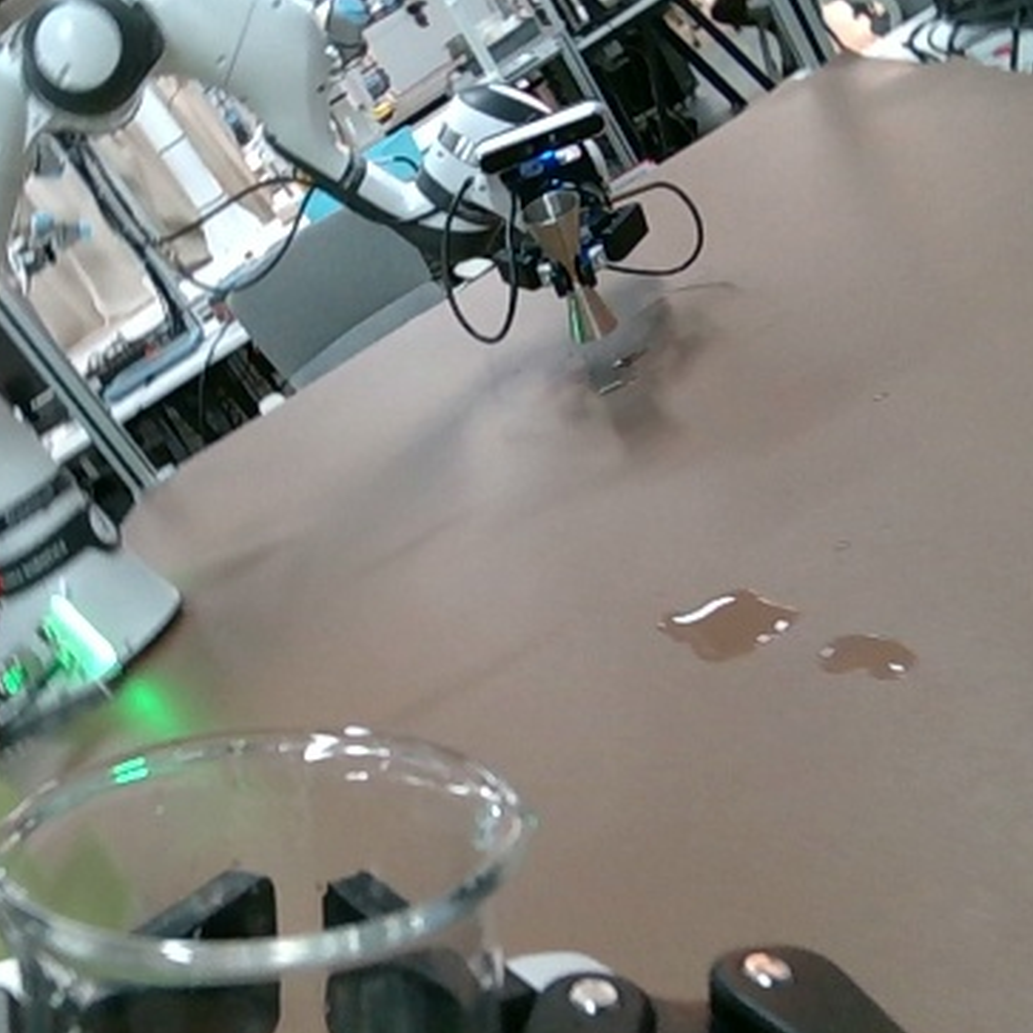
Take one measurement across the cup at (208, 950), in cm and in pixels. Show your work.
Physical span ~ 4.7 cm
Opposite edges: (12, 950), (499, 950)
Span in the image = 499 - 12 = 487 px
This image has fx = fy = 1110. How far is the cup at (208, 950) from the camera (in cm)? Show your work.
Depth = focal length * physical span / span in the image = 1110 * 4.7 / 487 = 10.7 cm
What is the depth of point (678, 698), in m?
0.555
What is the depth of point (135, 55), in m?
0.952
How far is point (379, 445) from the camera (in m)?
1.224
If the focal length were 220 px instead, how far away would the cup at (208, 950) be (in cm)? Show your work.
Depth = focal length * physical span / span in the image = 220 * 4.7 / 487 = 2.1 cm
